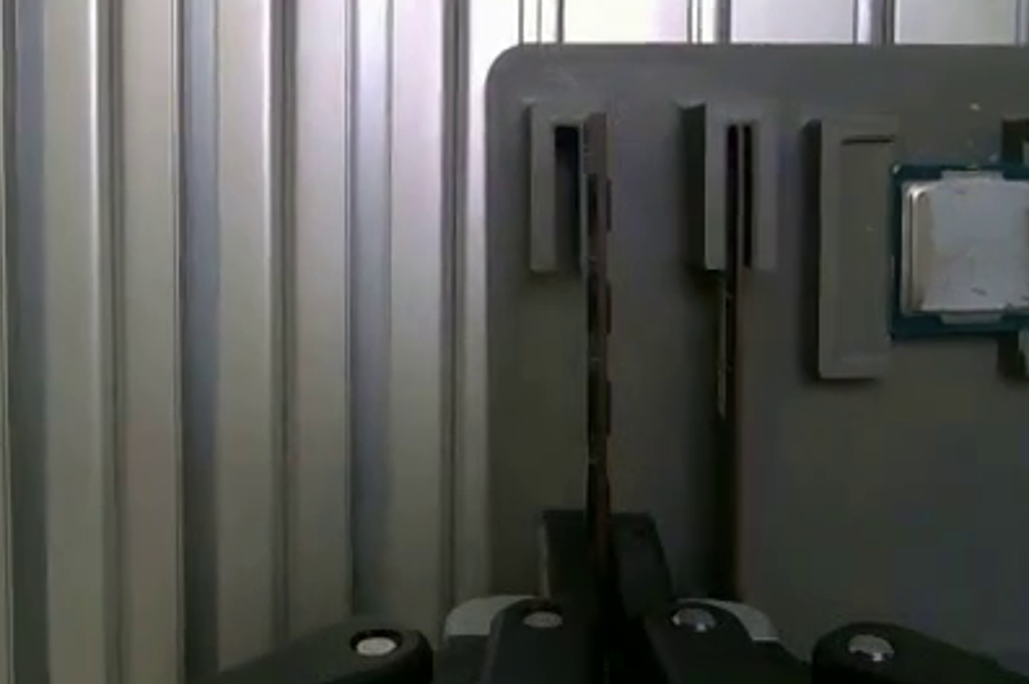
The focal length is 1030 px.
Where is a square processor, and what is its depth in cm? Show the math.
Location: (973, 265)
Opposite edges: (971, 167), (971, 332)
Size in pixels = 332 - 167 = 165 px
Physical size ≈ 3.7 cm
Distance from the camera = focal length * physical size / size in pixels = 1030 * 3.7 / 165 = 23.1 cm
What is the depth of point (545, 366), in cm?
23.1
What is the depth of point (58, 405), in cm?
23.6
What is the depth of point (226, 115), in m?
0.234
